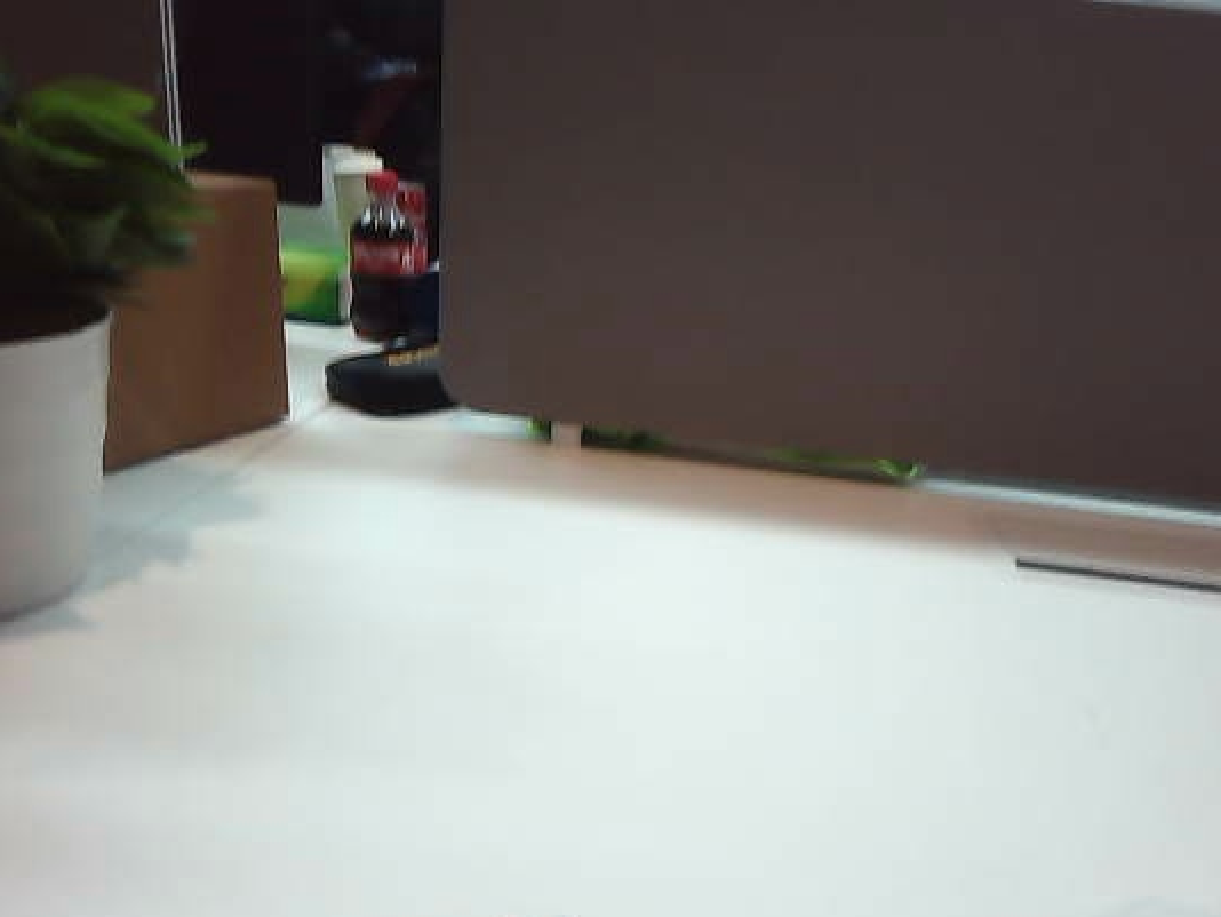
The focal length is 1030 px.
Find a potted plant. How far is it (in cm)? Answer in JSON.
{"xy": [30, 200], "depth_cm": 46.1}
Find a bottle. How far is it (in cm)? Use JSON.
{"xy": [385, 257], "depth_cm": 104.8}
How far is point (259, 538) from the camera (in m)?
0.617
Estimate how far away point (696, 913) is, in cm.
35.9
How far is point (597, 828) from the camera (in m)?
0.397
